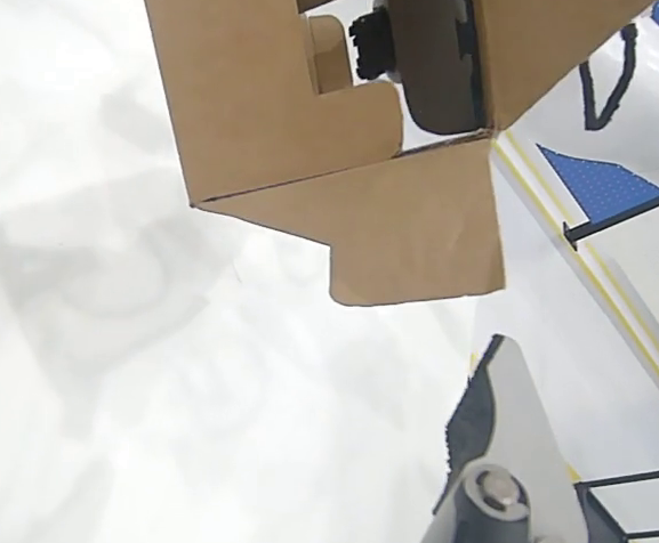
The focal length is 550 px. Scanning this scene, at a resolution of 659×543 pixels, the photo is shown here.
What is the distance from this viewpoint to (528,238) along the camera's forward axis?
2985mm

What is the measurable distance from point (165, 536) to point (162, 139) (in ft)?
0.885

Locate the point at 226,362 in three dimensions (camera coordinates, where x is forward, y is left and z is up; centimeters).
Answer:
(35.7, 6.7, -6.0)

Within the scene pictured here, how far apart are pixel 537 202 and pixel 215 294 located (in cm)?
318.3

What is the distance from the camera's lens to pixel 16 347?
246 millimetres

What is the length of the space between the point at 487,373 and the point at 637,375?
3.596 meters

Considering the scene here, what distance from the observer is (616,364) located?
3.111 metres

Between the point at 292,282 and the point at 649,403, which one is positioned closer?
the point at 292,282

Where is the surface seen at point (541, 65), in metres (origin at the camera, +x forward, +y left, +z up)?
(0.119, -0.041, 0.040)

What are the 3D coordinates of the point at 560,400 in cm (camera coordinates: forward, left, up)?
(243.4, -93.6, -53.5)

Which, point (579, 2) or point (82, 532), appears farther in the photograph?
point (82, 532)

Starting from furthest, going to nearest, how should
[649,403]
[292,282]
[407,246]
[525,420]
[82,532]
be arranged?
[649,403] > [292,282] > [82,532] > [407,246] > [525,420]

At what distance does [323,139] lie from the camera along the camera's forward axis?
14.4cm

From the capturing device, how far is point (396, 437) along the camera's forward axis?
0.484m

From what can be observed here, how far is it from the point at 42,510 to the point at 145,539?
0.060 m

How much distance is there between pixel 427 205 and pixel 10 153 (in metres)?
0.256

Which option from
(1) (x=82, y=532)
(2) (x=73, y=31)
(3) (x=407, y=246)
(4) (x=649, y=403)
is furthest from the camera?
(4) (x=649, y=403)

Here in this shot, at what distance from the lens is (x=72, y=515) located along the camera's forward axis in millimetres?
236

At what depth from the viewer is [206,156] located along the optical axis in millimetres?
149

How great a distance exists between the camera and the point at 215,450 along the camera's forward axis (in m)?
0.322

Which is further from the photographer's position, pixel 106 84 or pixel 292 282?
pixel 292 282

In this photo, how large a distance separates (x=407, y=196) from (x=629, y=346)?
369.1cm

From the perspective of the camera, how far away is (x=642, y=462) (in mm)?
2806
